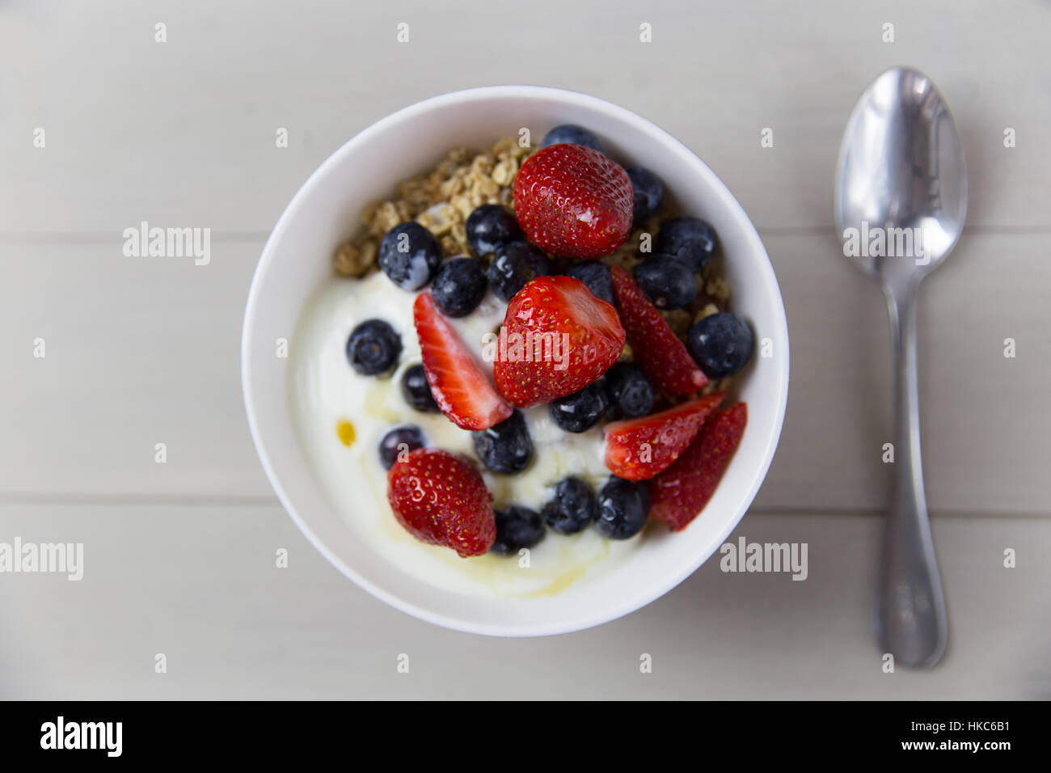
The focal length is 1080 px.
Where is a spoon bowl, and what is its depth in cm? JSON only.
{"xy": [902, 179], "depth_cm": 33.0}
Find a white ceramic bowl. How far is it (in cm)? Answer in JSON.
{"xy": [314, 268], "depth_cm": 30.0}
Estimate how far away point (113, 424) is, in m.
0.353
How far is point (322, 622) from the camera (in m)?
0.346
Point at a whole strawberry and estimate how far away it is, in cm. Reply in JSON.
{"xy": [554, 341], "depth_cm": 25.6}
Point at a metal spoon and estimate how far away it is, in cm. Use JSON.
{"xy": [932, 214], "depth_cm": 33.2}
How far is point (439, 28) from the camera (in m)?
0.347
